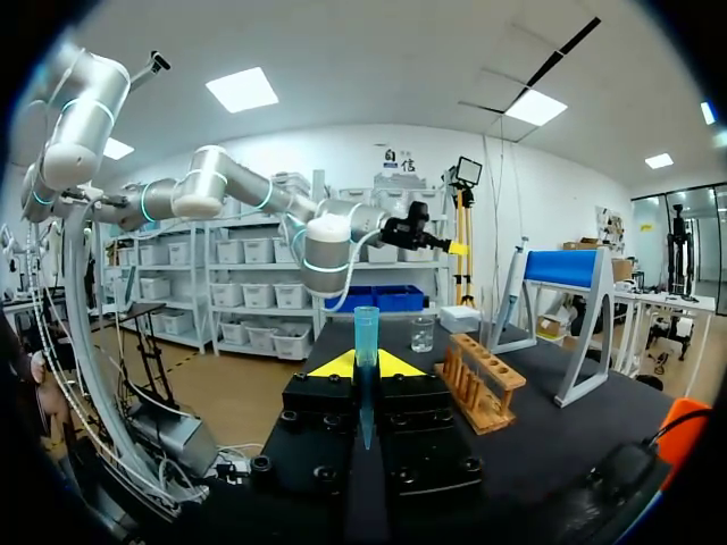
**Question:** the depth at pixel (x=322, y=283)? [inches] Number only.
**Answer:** 20.9

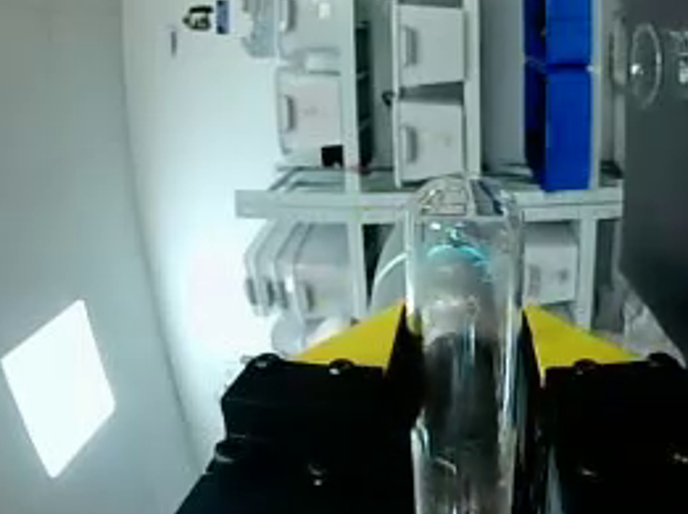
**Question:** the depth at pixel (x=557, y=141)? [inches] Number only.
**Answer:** 66.8

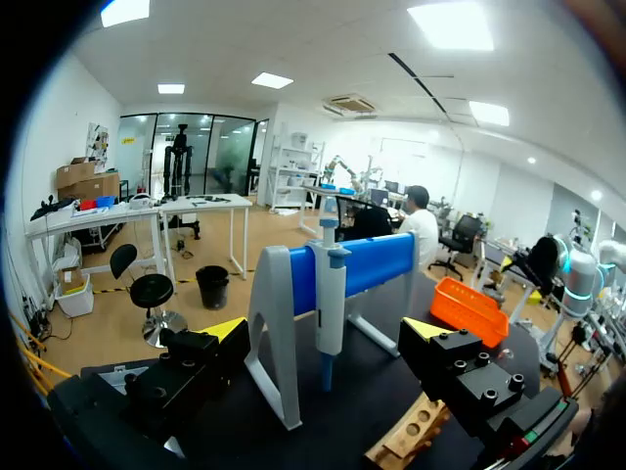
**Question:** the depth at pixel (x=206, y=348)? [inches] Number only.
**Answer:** 2.4

